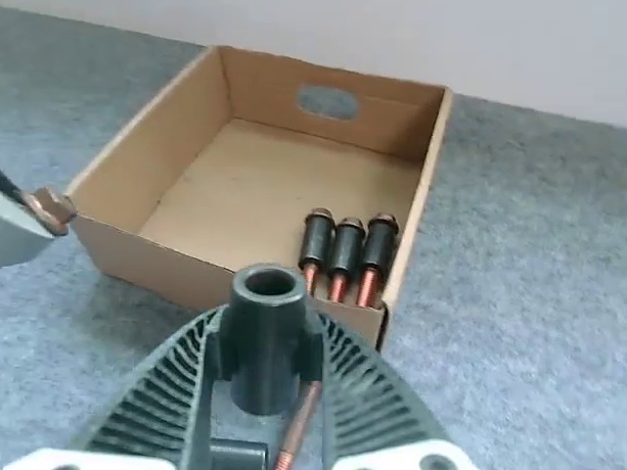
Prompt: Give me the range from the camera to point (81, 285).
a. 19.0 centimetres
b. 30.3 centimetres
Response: b. 30.3 centimetres

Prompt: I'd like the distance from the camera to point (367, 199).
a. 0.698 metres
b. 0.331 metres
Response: b. 0.331 metres

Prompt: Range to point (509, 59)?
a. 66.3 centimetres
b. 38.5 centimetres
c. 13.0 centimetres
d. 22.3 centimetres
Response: b. 38.5 centimetres

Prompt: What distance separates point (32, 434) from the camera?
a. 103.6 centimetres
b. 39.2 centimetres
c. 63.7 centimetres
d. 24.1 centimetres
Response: d. 24.1 centimetres

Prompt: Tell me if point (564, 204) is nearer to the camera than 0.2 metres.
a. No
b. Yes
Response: a. No

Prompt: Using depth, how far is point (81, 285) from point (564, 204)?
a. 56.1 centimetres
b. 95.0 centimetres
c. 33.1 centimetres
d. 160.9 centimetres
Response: c. 33.1 centimetres

